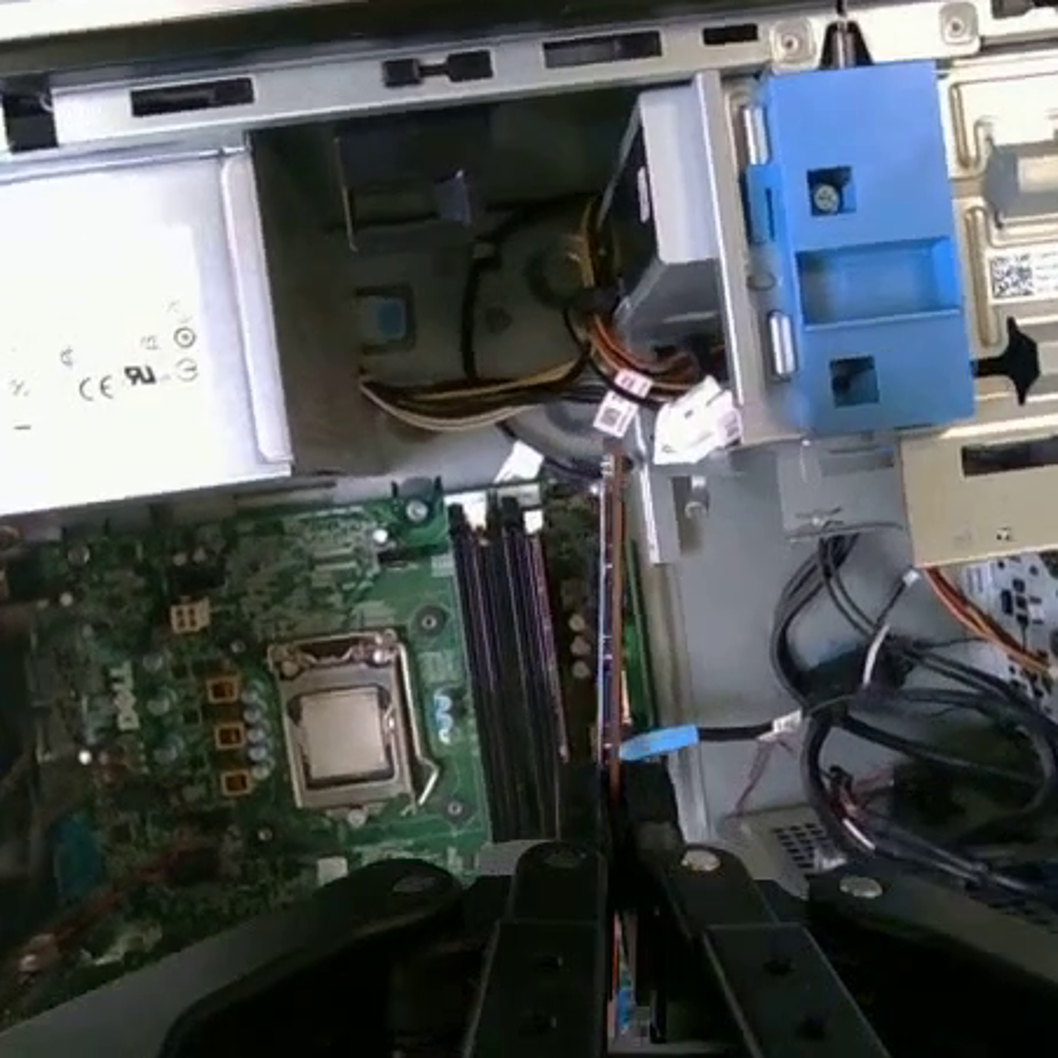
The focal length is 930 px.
Operator: Pulling the bright blue plastic bracket to centre it in the picture: is the trailing edge its right or left side? Answer in JSON.
Robot: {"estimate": "right"}
Operator: If the bright blue plastic bracket had been mistakenly moved to exactly where the grey sheet-metal power supply is, which way would it need to go back in the image, left or right? Answer in JSON.
Robot: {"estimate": "right"}
Operator: Turning the picture 90 degrees clockwise into portrait, which half would hold the grey sheet-metal power supply, the top or bottom? Answer in JSON.
Robot: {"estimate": "top"}
